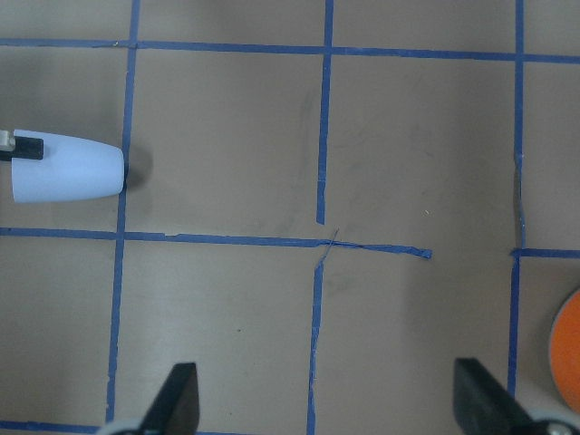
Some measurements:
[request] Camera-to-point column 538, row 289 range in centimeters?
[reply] Point column 538, row 289 sits about 50.3 centimetres away.
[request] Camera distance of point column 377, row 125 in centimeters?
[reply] 51.5 centimetres, roughly.
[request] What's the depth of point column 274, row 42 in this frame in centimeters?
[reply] Around 52.2 centimetres.
